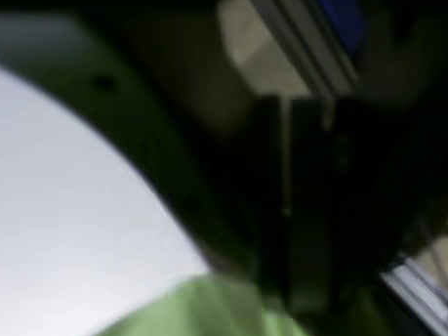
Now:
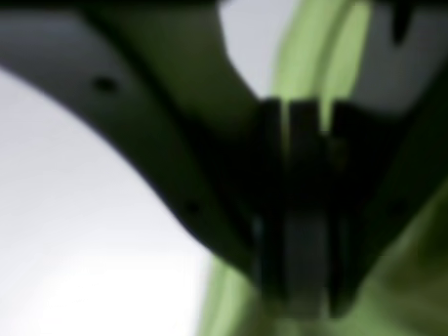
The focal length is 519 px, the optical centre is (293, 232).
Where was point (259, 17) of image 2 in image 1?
[116, 284]
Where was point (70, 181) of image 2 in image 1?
out of view
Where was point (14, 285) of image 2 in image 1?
out of view
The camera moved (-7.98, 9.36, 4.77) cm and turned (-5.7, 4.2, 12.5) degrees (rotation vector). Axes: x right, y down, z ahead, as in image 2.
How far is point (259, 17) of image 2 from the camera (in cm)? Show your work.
Same point in image 1: (116, 284)
Lens distortion: small
With the camera's turn undone = (116, 284) rotated by (5.7, -4.2, -12.5) degrees = (85, 275)
Disparity in y = 275 − 17 = 258 px
Pixels from centre = 275 − 232 = 43 px
Depth = (focal length × move down − pixels from centre × move ahead) ÷ disparity = (519 × 9.36 − 43 × 4.77) ÷ 258 = (4857.84 − 205.11) ÷ 258 = 4652.73 ÷ 258 = 18.0 cm
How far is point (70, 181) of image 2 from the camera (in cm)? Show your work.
Same point in image 1: out of view, so can't triangulate
Depth by eye ≈ 20.5 cm
